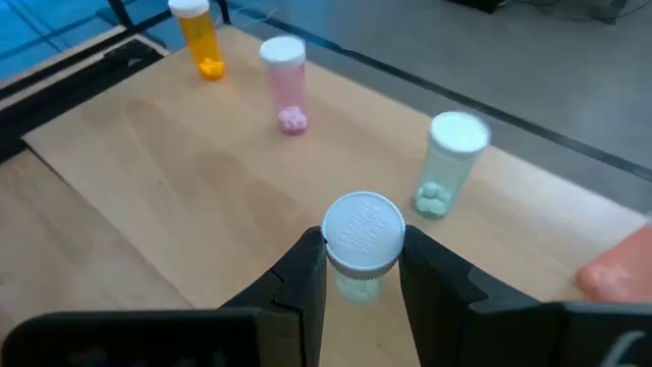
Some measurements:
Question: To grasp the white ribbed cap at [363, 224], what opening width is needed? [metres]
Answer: Maybe 0.024 m.

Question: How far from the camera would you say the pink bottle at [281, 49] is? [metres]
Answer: I'd say 0.193 m.

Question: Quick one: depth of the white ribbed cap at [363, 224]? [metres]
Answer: 0.101 m.

